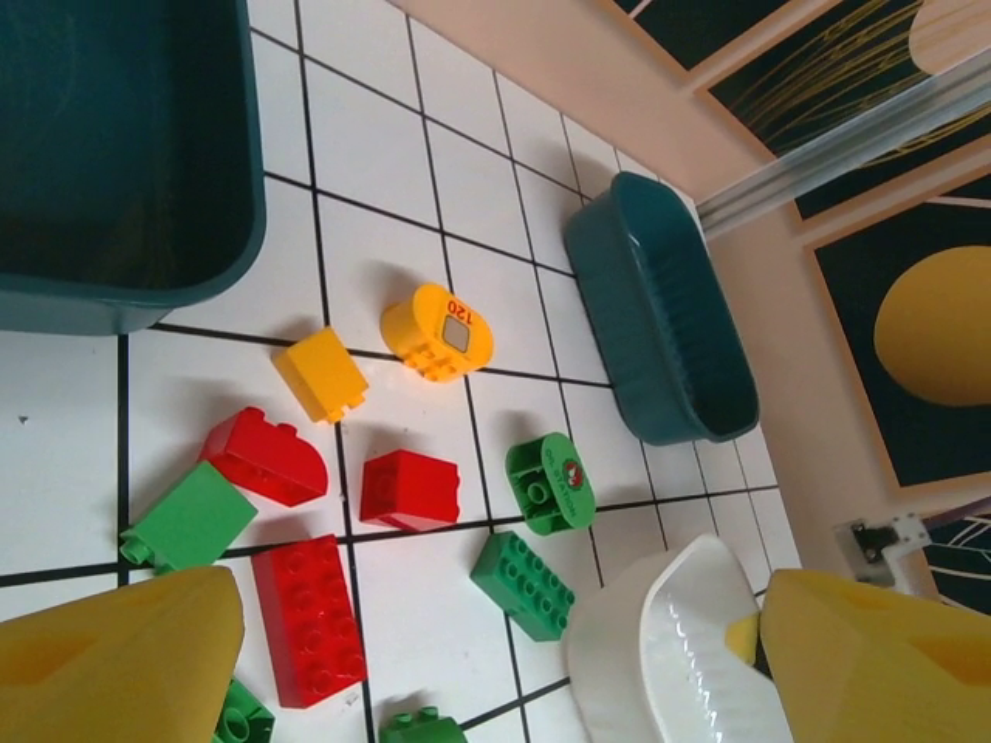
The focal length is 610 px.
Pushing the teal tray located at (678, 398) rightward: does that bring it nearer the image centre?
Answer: no
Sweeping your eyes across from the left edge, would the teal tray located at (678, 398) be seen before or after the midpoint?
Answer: after
